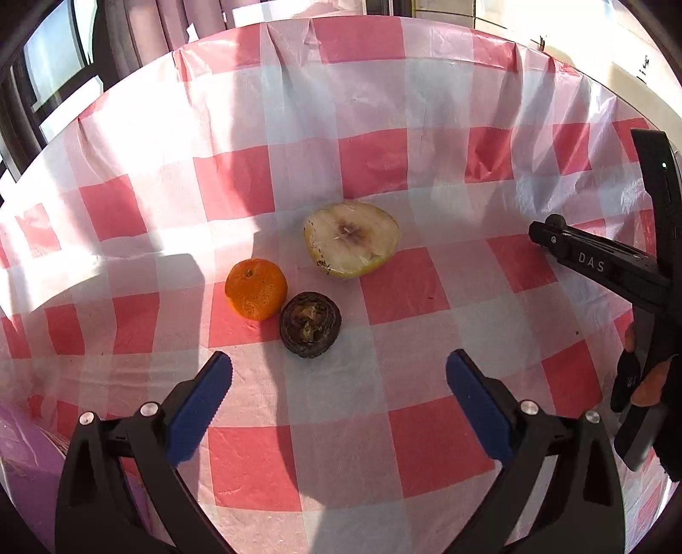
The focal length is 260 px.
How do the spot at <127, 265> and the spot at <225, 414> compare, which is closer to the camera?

spot at <225, 414>

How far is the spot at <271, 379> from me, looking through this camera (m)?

0.152

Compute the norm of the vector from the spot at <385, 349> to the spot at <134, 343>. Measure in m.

0.205

